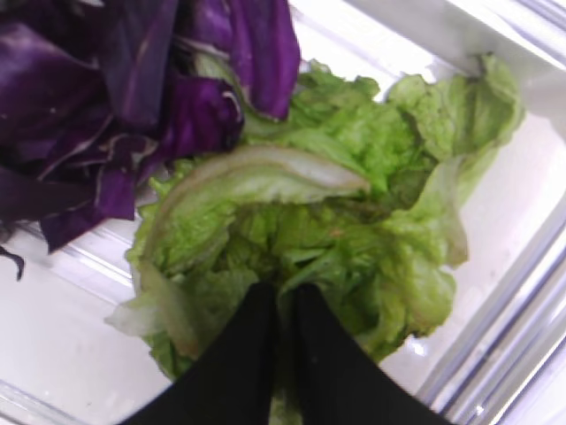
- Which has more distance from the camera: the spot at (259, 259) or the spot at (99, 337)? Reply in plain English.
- Probably the spot at (99, 337).
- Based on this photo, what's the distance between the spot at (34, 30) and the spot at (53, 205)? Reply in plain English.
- Straight line: 4.6 cm.
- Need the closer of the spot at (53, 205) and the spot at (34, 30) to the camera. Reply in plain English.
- The closer one is the spot at (34, 30).
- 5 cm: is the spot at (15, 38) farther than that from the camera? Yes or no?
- Yes.
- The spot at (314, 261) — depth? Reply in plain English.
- I'd estimate 11.1 cm.
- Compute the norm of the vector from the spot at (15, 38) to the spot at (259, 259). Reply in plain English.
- Approximately 7.7 cm.
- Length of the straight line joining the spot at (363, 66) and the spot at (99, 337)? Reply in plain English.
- About 12.9 cm, straight-line.
